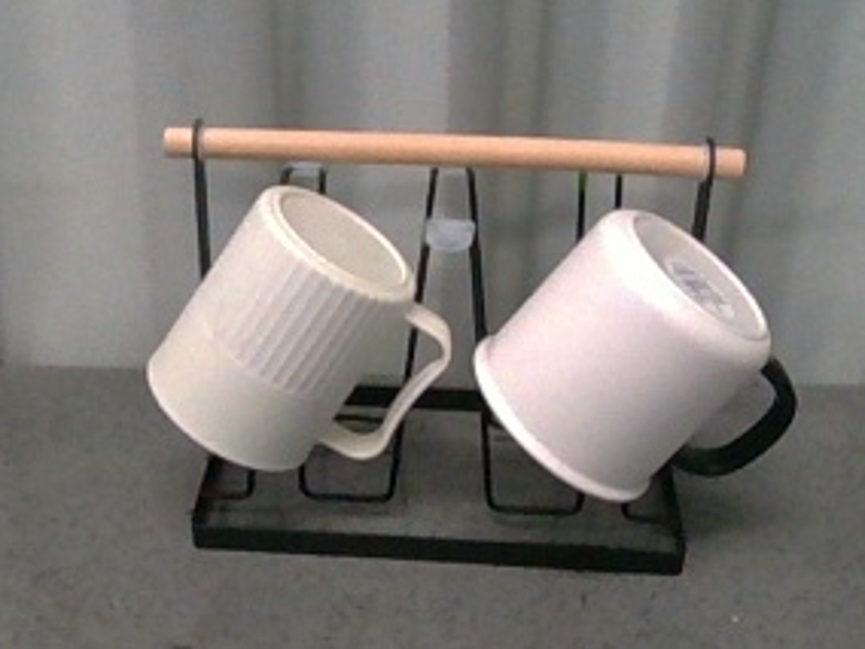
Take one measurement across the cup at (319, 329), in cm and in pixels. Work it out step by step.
Physical size ≈ 11.9 cm
Opposite edges: (231, 462), (382, 236)
Apparent size = sqrt((382 - 231)^2 + (462 - 236)^2) = 272 px
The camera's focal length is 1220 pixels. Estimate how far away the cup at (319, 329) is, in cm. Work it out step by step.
Distance from the camera = focal length * physical size / apparent size = 1220 * 11.9 / 272 = 53.4 cm
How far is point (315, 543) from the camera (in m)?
0.560
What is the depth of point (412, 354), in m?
0.582
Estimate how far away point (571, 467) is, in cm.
49.5
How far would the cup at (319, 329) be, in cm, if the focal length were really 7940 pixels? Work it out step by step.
Distance from the camera = focal length * physical size / apparent size = 7940 * 11.9 / 272 = 347.4 cm
